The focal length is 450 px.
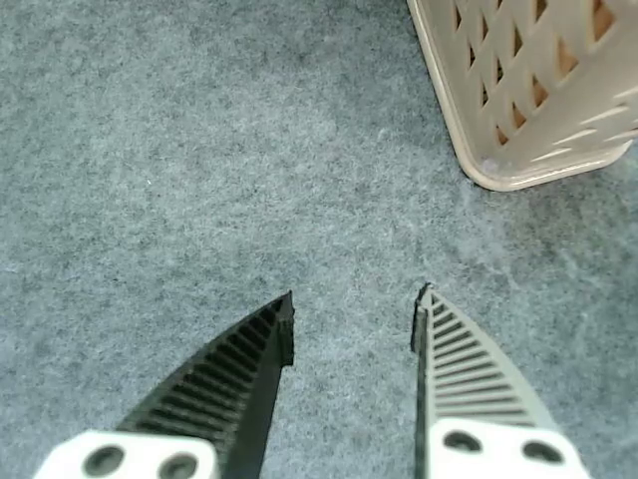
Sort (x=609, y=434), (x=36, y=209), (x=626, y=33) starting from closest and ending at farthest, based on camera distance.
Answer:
1. (x=626, y=33)
2. (x=609, y=434)
3. (x=36, y=209)

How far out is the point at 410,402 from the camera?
6.63 inches

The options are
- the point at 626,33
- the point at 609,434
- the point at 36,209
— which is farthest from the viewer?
the point at 36,209

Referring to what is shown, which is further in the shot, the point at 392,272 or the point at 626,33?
the point at 392,272

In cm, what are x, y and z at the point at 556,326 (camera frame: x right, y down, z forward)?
(9.0, 3.3, 17.0)

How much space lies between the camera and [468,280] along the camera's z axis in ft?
0.575

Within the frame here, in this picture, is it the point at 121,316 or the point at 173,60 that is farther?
the point at 173,60

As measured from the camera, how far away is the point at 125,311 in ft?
0.592

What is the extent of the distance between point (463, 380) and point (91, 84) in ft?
0.644

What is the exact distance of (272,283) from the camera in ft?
0.588

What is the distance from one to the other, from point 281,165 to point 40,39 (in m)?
0.129

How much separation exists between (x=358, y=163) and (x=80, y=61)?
13.4cm

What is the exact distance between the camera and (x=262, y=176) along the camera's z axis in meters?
0.188

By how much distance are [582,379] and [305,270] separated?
110 millimetres

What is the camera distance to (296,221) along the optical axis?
0.602ft

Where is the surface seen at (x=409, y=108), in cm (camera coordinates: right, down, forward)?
(3.8, -5.5, 19.0)

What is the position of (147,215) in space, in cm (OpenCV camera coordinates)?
(-7.1, -1.0, 18.7)

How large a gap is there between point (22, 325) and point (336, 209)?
0.135 meters

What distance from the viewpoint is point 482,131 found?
6.35 inches

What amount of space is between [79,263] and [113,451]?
0.431ft

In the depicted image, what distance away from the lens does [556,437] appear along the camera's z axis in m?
0.071

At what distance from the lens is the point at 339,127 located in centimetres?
19.0
